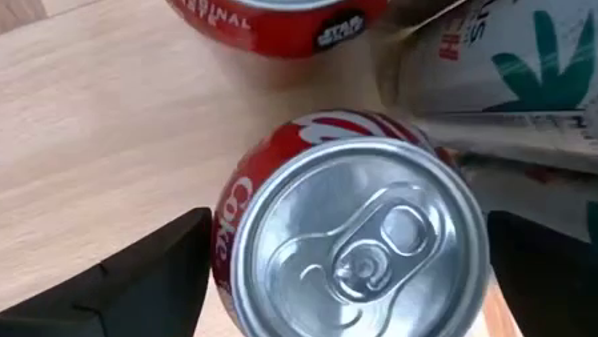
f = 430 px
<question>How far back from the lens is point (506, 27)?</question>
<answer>93mm</answer>
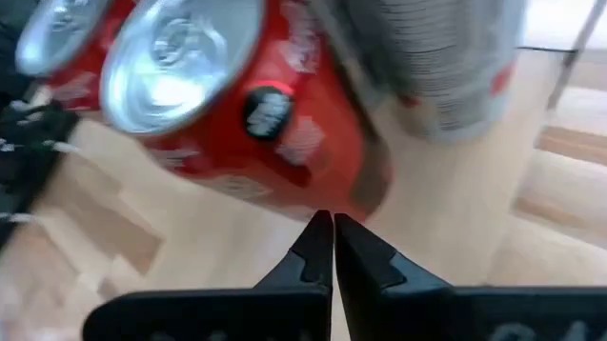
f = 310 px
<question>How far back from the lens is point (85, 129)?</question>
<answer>430mm</answer>
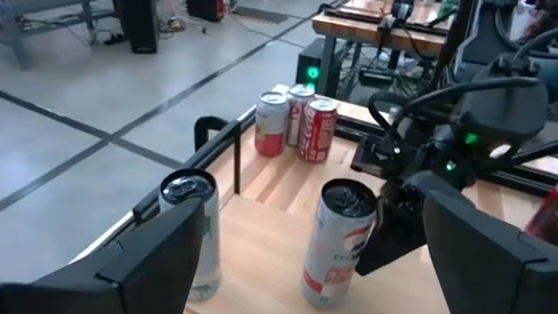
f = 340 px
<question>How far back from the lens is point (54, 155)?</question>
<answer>2035mm</answer>
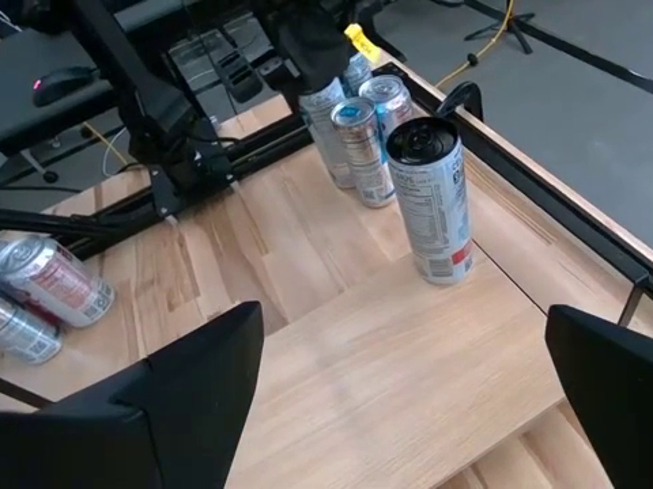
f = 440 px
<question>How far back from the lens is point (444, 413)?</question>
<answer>342mm</answer>
